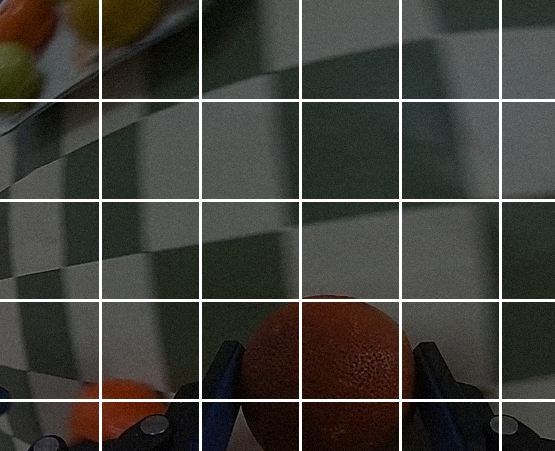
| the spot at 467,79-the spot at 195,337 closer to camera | spot at 467,79 |
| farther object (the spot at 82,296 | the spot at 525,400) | spot at 82,296 |
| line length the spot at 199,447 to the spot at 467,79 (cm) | 15.8 |
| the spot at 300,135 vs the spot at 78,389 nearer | spot at 300,135 |
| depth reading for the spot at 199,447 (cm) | 7.0 |
